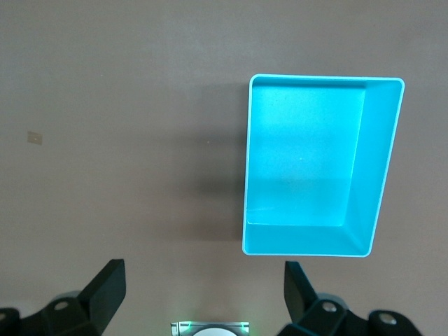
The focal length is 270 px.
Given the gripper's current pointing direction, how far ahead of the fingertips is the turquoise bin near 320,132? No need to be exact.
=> 15 inches.
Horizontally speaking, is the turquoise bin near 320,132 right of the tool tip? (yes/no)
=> Yes.
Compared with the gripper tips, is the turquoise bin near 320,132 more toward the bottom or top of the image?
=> Top.
